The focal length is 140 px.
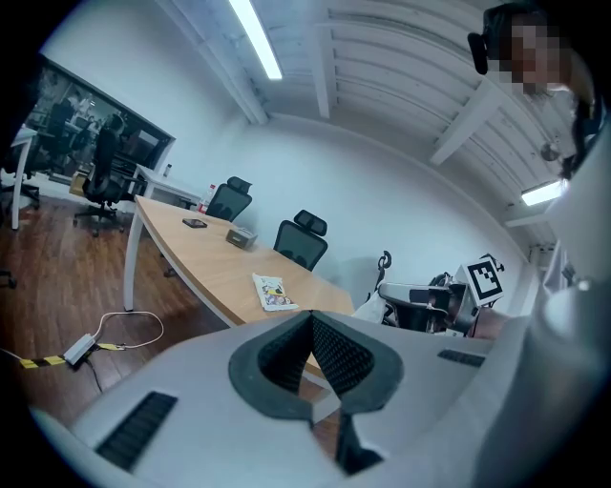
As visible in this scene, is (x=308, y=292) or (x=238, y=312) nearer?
(x=238, y=312)

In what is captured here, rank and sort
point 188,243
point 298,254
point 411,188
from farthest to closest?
point 411,188 → point 298,254 → point 188,243

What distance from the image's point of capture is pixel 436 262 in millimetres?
1554

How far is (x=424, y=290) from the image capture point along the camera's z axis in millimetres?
163

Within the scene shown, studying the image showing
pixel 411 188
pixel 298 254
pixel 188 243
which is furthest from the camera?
pixel 411 188

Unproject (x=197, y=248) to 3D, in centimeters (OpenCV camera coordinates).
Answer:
(-40.2, 2.3, 45.3)

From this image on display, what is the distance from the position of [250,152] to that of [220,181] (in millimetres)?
734

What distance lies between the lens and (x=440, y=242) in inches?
61.11

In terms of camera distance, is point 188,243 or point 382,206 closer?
point 188,243

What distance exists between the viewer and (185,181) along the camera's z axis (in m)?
2.05

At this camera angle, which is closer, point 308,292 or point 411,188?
point 308,292

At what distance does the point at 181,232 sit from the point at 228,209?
1.25m

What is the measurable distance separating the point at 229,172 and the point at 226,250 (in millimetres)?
2258

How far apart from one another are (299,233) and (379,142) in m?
1.73

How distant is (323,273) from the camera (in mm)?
1827

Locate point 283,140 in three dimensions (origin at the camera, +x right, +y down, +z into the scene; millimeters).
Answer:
(-395, -1682, 2079)

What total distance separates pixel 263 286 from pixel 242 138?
2.96 m

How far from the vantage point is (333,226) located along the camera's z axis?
1.84 metres

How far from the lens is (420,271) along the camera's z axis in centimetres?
159.5

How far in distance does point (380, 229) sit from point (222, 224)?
1740 mm

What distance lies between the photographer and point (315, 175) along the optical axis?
1929mm

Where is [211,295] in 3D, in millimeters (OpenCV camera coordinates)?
(-229, 130, 298)

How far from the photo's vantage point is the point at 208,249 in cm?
50.3
